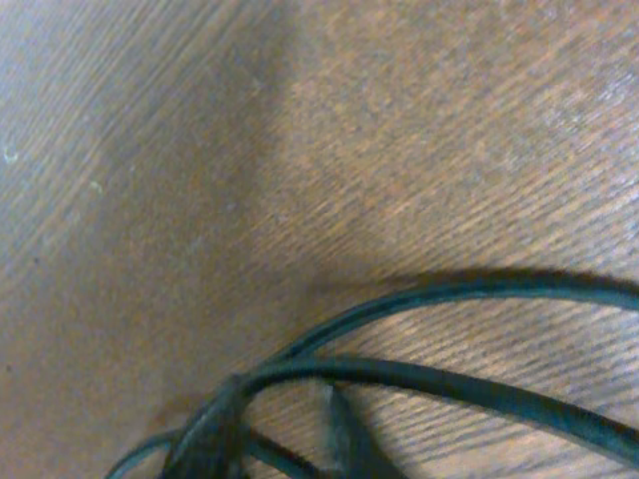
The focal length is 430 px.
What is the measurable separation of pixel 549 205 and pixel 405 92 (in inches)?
1.80

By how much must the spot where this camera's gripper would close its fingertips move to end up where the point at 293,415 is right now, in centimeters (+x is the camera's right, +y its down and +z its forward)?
(-0.2, 2.3, 4.7)

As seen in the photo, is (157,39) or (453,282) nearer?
(453,282)

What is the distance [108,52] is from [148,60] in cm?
2.2

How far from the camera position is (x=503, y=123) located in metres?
0.11

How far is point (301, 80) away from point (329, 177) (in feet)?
0.10

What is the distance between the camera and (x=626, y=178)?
0.326 ft

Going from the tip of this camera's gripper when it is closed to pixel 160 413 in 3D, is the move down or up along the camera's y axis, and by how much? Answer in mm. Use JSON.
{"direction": "down", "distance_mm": 34}

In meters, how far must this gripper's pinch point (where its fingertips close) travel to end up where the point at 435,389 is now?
0.05

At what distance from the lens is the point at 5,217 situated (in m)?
0.20

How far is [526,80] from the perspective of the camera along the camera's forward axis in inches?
4.15

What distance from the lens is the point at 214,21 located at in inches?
5.52

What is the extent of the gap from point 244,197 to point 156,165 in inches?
1.60

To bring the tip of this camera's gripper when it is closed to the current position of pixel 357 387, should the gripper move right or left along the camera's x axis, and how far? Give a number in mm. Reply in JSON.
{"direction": "right", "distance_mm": 18}

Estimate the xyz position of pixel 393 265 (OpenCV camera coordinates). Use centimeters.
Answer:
(2.0, 0.7, 12.3)

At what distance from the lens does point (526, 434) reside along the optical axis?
0.370 feet

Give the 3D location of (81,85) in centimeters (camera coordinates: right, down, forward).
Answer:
(-9.7, -6.3, 16.9)

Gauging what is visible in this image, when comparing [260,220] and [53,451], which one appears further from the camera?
[53,451]

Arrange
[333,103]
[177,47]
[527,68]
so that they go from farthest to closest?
[177,47], [333,103], [527,68]

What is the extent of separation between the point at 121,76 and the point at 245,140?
63 millimetres

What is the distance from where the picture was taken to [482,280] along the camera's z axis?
0.11m

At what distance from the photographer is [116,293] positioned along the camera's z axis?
0.17m

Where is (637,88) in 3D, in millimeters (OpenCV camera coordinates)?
(68, -33, 97)

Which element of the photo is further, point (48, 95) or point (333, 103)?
point (48, 95)

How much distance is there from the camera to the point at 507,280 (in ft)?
0.36

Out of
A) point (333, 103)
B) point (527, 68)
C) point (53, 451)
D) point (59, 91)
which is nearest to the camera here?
point (527, 68)

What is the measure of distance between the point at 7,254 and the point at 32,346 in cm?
4.7
